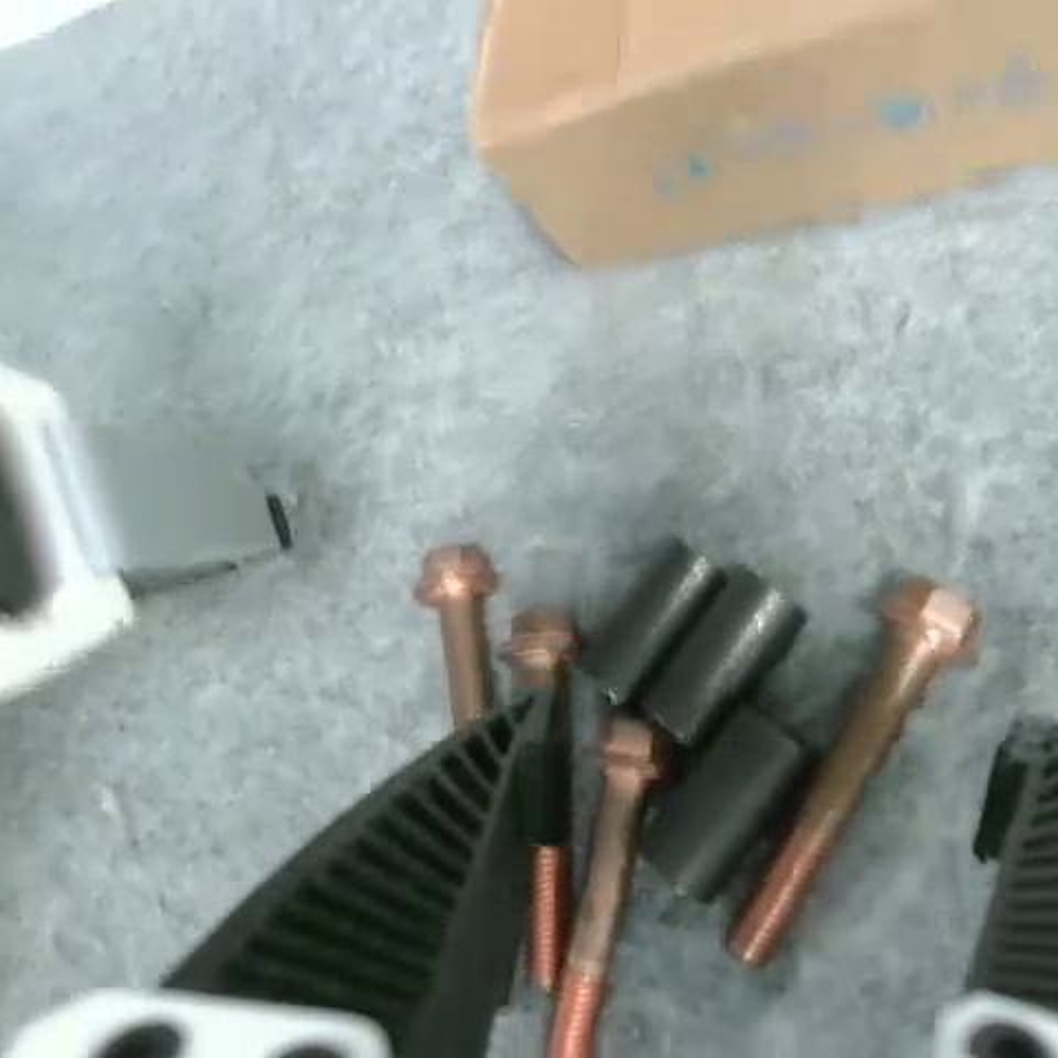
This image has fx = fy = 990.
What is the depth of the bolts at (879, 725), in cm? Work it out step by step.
Real size ≈ 6.5 cm
Opposite edges: (788, 926), (943, 588)
Apparent size = sqrt((943 - 788)^2 + (926 - 588)^2) = 372 px
Depth = focal length * real size / apparent size = 990 * 6.5 / 372 = 17.3 cm
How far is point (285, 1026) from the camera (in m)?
0.072
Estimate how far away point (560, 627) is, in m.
0.211
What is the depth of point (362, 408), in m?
0.285
